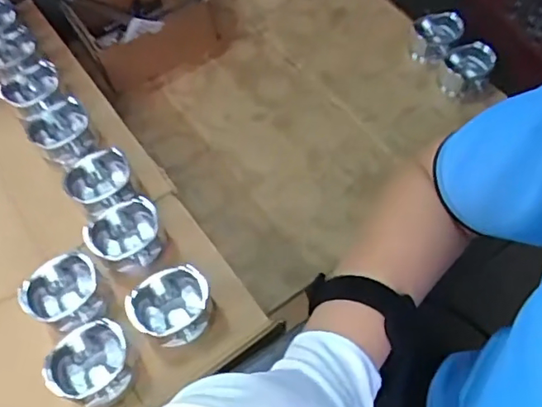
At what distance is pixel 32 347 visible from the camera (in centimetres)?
54.7

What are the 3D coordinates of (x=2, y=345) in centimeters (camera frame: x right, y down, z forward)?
(-27.5, 14.5, 54.8)

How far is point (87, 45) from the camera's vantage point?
81.5 centimetres

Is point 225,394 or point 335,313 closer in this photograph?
point 225,394

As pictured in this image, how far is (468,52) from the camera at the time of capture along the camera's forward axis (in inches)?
32.19

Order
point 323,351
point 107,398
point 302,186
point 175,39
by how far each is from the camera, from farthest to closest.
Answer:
point 175,39 → point 302,186 → point 107,398 → point 323,351

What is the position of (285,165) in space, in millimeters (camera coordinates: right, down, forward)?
(20, -54, 773)

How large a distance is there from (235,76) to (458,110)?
0.34 m

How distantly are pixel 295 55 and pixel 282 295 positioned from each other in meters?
0.39

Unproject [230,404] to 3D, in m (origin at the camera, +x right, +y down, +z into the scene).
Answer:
(-0.019, 0.091, 0.249)

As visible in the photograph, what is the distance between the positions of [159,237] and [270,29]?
460 mm

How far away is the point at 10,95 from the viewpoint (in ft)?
2.26

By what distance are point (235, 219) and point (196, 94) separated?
234mm

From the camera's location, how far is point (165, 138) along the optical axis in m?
0.80

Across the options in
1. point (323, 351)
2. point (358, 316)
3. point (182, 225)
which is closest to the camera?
point (323, 351)

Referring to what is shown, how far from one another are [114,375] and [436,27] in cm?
67.4

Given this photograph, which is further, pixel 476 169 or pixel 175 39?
pixel 175 39

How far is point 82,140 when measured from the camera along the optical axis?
64.5 cm

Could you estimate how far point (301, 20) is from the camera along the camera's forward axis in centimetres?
89.5

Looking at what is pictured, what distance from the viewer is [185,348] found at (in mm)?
531

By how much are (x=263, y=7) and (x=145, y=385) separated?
2.142 feet

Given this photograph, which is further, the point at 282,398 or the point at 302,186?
the point at 302,186

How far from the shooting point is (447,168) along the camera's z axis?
391mm
